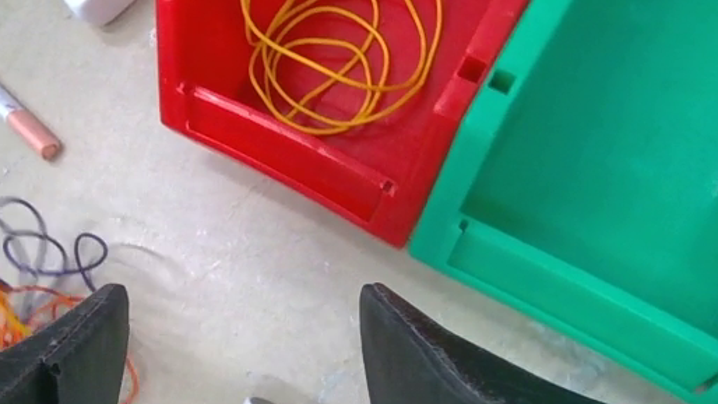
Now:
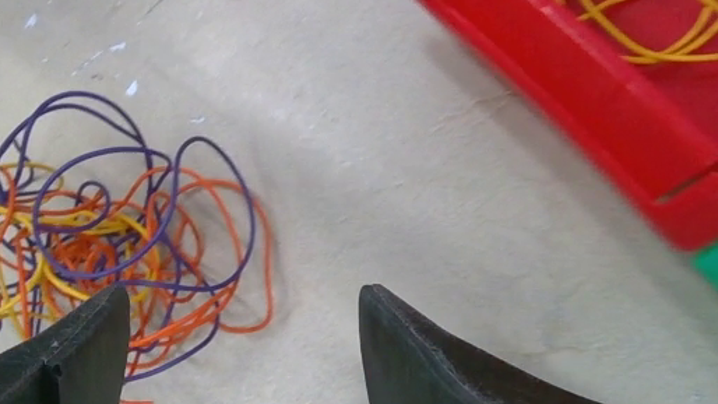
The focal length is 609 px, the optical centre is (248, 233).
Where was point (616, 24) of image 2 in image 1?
[316, 111]
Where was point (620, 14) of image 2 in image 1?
[320, 103]
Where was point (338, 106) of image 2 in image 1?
[155, 223]
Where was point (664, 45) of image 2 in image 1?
[352, 115]
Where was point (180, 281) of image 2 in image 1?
hidden
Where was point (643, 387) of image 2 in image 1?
hidden
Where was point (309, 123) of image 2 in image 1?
[137, 242]
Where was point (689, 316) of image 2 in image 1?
[437, 291]
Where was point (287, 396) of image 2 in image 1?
out of view
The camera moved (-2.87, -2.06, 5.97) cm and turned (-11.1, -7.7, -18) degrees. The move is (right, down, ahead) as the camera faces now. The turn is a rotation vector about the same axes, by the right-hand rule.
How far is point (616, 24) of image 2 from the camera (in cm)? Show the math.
Match in image 1: (316, 111)
Lens distortion: small
Corrected for the turn = (316, 111) rotated by (11.1, 7.7, 18) degrees = (463, 22)
Shift in x = 463 - 616 = -153 px
Pixels from centre = 463 - 248 = 215 px
Depth = (focal length * move right - pixels from centre * move ahead) / shift = (609 * (-2.87) - 215 * 5.97) / (-153) = (-1747.83 - 1283.55) / (-153) = -3031.38 / (-153) = 19.8 cm
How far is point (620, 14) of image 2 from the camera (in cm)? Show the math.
Match in image 1: (320, 103)
Lens distortion: small
Corrected for the turn = (320, 103) rotated by (11.1, 7.7, 18) degrees = (471, 14)
Shift in x = 471 - 620 = -149 px
Pixels from centre = 471 - 248 = 223 px
Depth = (focal length * move right - pixels from centre * move ahead) / shift = (609 * (-2.87) - 223 * 5.97) / (-149) = (-1747.83 - 1331.31) / (-149) = -3079.14 / (-149) = 20.7 cm
